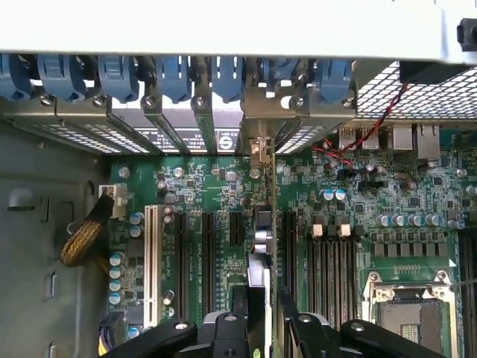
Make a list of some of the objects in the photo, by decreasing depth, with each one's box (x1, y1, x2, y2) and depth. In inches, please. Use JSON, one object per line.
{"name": "black memory slot", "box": [307, 235, 318, 313], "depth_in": 8.9}
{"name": "black memory slot", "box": [317, 239, 331, 321], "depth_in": 8.8}
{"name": "black memory slot", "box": [333, 239, 347, 327], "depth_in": 8.8}
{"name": "black memory slot", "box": [323, 241, 336, 327], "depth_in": 8.8}
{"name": "black memory slot", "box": [345, 236, 358, 321], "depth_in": 8.8}
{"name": "black memory slot", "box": [282, 211, 297, 300], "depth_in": 8.7}
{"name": "black memory slot", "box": [202, 213, 216, 316], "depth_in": 8.7}
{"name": "black memory slot", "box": [174, 213, 190, 318], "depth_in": 8.7}
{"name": "black memory slot", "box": [229, 212, 244, 245], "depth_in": 8.7}
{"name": "white PCI slot", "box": [144, 205, 162, 327], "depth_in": 8.4}
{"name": "blue plastic latch", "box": [261, 57, 298, 90], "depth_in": 4.3}
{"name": "blue plastic latch", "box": [212, 57, 244, 103], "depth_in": 4.3}
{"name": "blue plastic latch", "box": [314, 60, 352, 103], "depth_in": 4.2}
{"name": "blue plastic latch", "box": [156, 56, 192, 104], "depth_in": 4.2}
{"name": "blue plastic latch", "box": [98, 55, 139, 103], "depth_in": 4.1}
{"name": "blue plastic latch", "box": [37, 54, 86, 101], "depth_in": 4.1}

